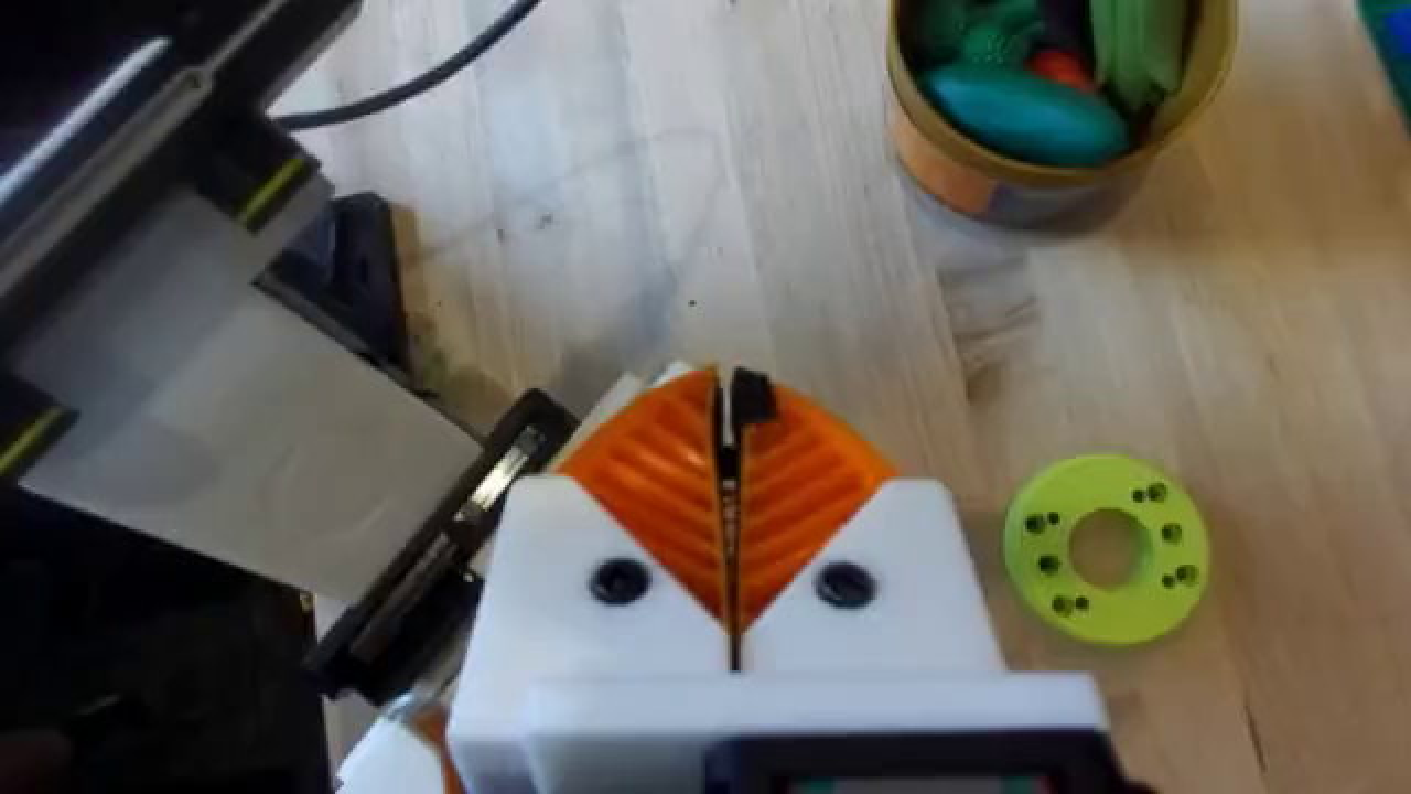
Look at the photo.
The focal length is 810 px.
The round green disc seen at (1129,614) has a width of 9.0 cm.
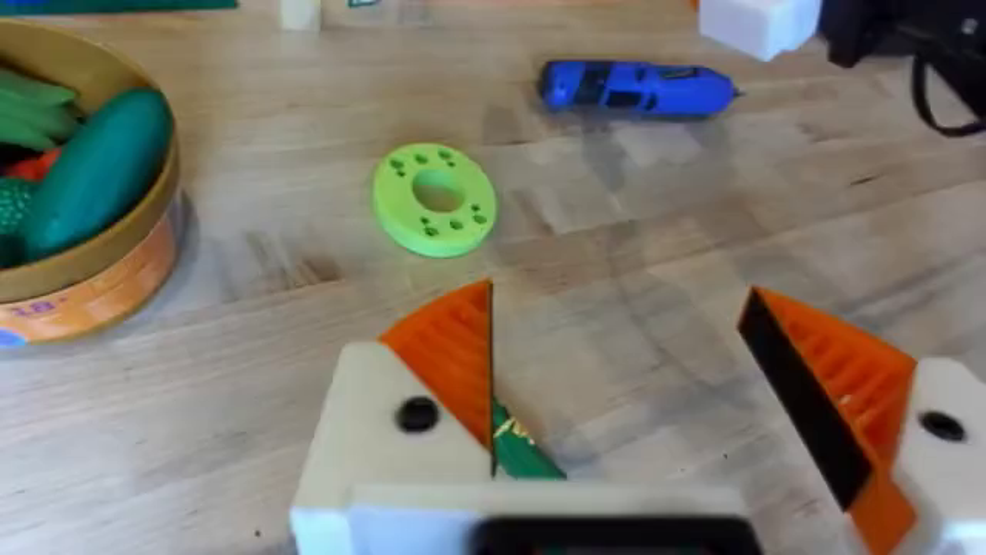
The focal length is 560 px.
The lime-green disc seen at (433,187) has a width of 8.7 cm.
